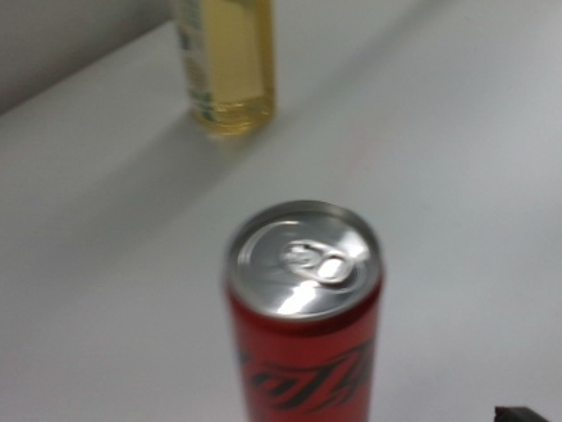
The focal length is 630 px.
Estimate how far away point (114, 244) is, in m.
0.38
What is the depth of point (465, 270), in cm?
35.3
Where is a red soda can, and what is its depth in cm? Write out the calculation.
Position in the image: (303, 337)
Endpoints: (235, 337), (376, 337)
Apparent size = 376 - 235 = 141 px
Physical size ~ 4.5 cm
Depth = focal length * physical size / apparent size = 630 * 4.5 / 141 = 20.1 cm
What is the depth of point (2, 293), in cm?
35.6
